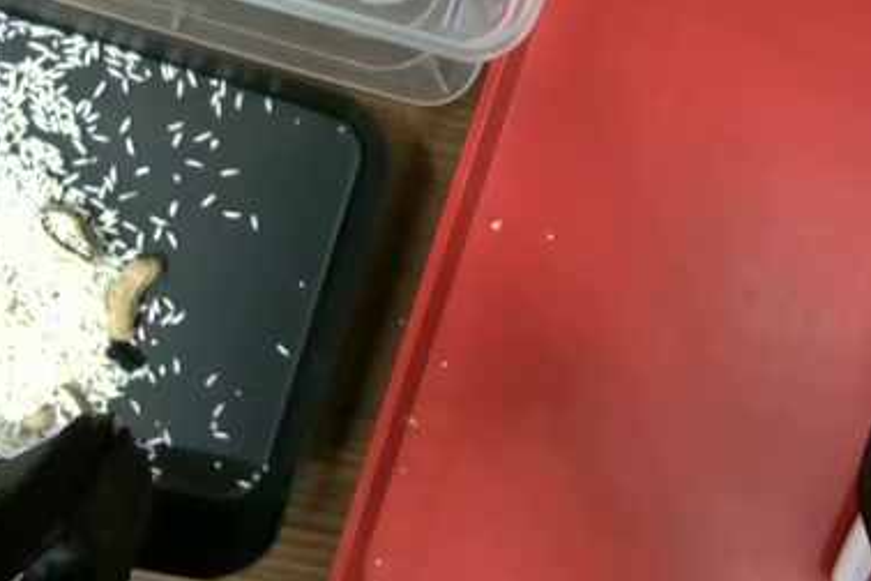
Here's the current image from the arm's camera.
1. In the direction the gripper is pointing, how far off is the red plastic serving tray at (803, 104)?
Around 25.6 cm
2. Align with the black tray at (263, 284): left or right?
Left
3. Is the red plastic serving tray at (803, 104) to the gripper's left or to its right?
Right
4. How far ahead, along the approach direction, is the black tray at (263, 284) from the gripper fingers?
Around 18.4 cm
